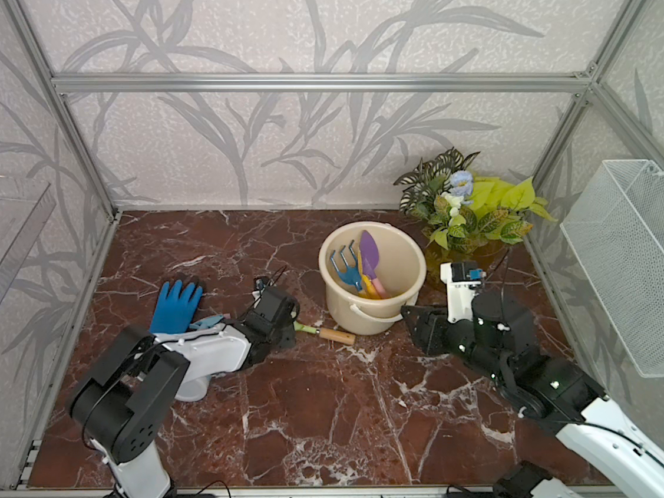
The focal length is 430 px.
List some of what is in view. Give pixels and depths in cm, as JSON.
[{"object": "potted green plant", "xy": [466, 213], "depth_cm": 92.2}]
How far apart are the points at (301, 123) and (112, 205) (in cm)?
59.8
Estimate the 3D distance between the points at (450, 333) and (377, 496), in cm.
36.2
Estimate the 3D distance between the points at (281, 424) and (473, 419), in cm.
38.1
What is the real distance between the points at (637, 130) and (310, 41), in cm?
66.9
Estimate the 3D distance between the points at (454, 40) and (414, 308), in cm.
60.1
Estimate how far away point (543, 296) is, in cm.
105.4
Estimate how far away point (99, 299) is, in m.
1.05
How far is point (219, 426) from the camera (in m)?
0.85
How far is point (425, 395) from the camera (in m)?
0.89
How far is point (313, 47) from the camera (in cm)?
92.6
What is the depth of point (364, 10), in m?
0.87
